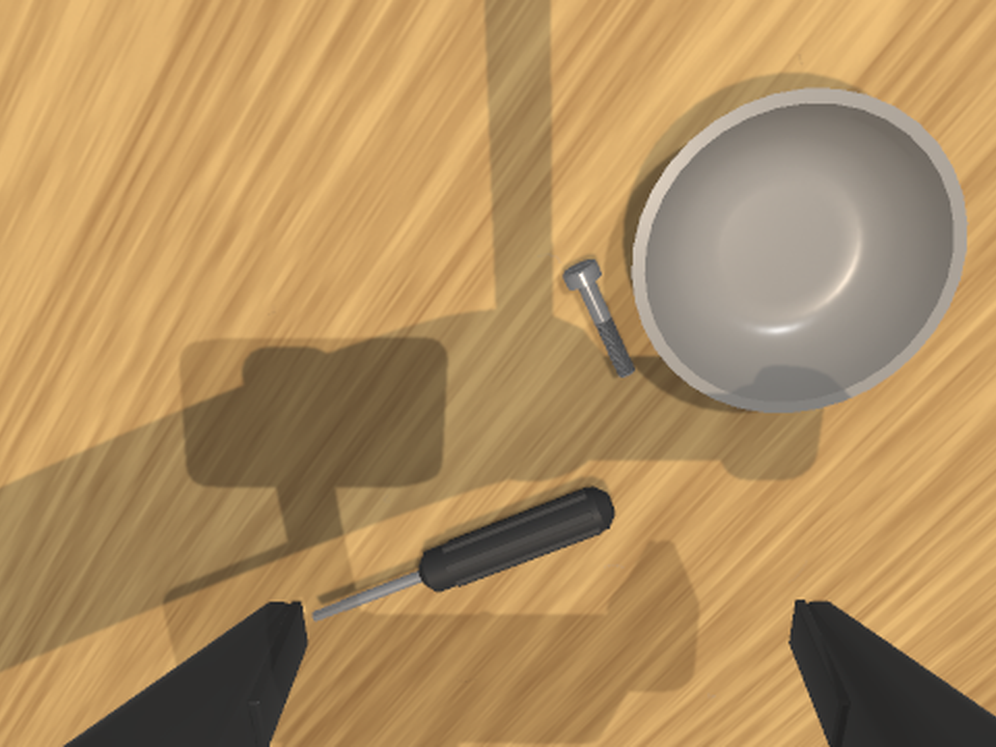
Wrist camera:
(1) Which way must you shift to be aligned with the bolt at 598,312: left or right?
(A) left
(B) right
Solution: B
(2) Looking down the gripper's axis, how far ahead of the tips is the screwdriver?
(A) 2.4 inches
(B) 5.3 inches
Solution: A
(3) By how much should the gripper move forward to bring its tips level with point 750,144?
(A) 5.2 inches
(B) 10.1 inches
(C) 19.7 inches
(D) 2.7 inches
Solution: D
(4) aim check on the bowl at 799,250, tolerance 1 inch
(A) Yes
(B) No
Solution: B
